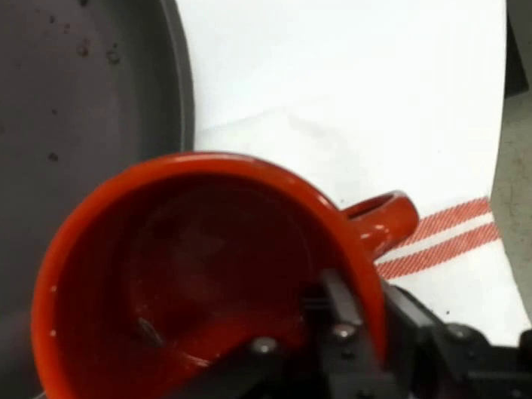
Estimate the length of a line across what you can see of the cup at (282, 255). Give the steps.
Physical size: about 12.3 cm
Opposite edges: (31, 327), (418, 216)
Apparent size = sqrt((418 - 31)^2 + (327 - 216)^2) = 403 px
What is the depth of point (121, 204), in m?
0.159
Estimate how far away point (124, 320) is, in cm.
20.0
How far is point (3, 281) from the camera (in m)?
0.300
